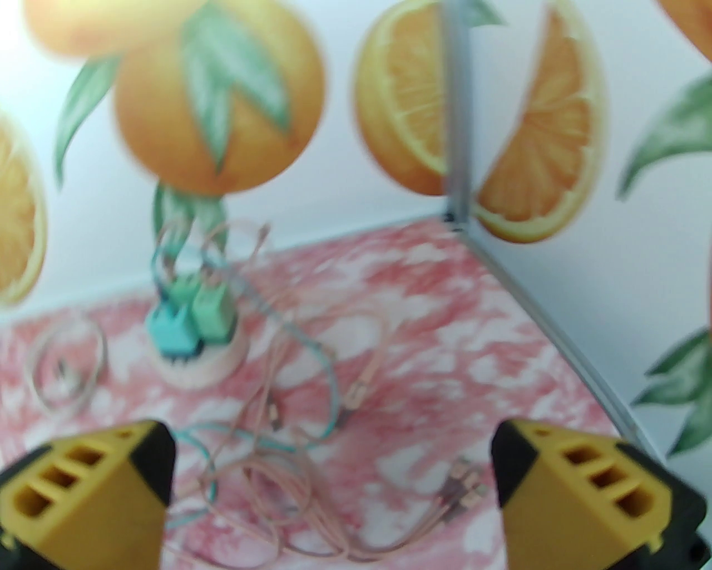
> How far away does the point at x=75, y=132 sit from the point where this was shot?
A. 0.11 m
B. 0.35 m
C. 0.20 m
B
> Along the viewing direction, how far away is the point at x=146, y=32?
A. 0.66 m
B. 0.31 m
B
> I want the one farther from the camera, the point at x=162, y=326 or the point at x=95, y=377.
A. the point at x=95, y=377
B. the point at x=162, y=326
A
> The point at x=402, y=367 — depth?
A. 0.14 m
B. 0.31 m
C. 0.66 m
B
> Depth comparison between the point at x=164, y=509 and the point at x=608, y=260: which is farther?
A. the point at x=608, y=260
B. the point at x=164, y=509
A
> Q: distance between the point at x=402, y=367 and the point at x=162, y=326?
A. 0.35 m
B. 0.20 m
B
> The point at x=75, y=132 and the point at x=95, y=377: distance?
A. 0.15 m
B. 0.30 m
B
